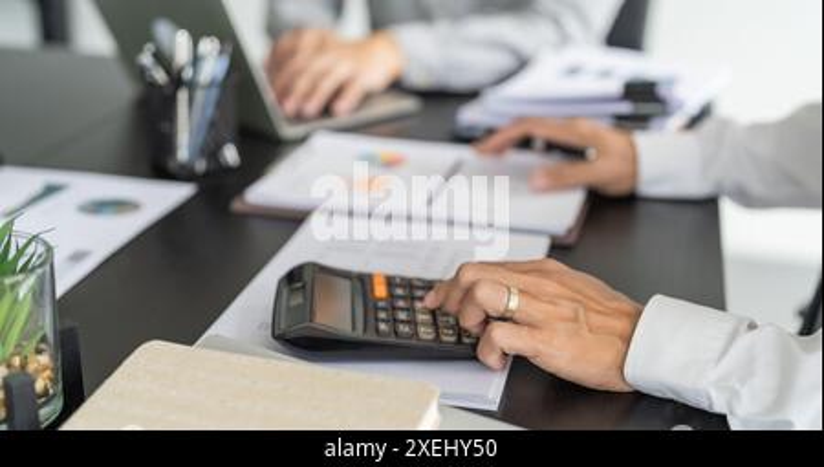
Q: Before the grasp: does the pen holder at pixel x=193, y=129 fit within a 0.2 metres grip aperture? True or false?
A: True
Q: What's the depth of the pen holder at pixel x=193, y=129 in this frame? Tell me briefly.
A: Depth: 1.52 metres.
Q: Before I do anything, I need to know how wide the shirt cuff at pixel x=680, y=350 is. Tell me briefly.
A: Looks like 0.08 metres.
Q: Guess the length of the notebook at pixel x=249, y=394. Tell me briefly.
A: Roughly 0.21 metres.
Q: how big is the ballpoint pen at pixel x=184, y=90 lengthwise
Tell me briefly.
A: Roughly 0.12 metres at its longest.
